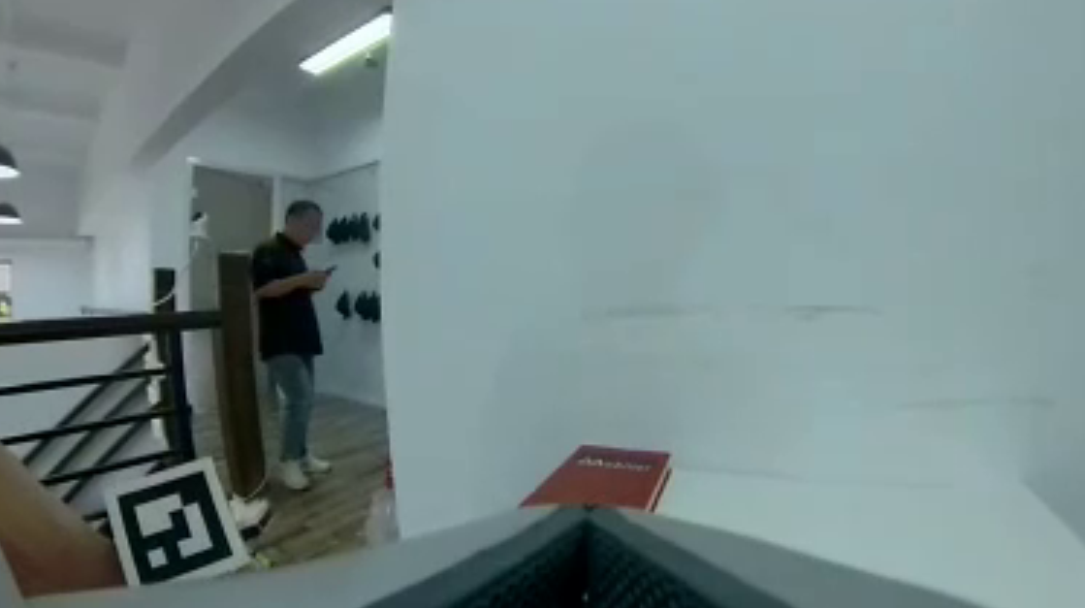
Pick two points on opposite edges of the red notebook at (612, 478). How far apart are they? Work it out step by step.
Real size ≈ 18.6 cm
Edges: (549, 475), (668, 481)
Apparent size = √((668 − 549)² + (481 − 475)²) = 119 px
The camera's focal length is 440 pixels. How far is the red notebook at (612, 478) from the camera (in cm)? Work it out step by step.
Distance from the camera = focal length × real size / apparent size = 440 × 18.6 / 119 = 68.8 cm
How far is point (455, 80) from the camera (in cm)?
94.6
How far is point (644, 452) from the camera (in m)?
0.743
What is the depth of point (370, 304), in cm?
380.0
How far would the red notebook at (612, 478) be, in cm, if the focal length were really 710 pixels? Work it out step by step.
Distance from the camera = focal length × real size / apparent size = 710 × 18.6 / 119 = 111.0 cm
